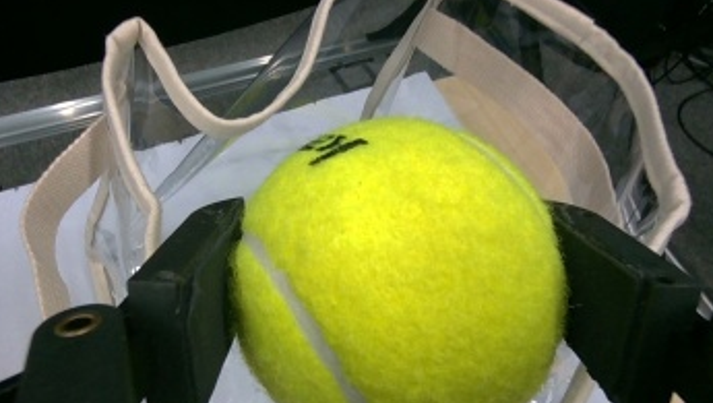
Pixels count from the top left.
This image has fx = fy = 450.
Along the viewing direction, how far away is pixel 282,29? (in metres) Pixel 282,29 sits about 1.356m away.
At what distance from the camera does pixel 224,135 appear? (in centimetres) Its depth is about 17.3cm.
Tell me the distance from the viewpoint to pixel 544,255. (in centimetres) 7.8cm or so.
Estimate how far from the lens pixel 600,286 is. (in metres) It's 0.077m away.
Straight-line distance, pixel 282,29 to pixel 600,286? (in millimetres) Roughly 1411mm in a straight line.
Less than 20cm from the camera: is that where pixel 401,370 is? yes
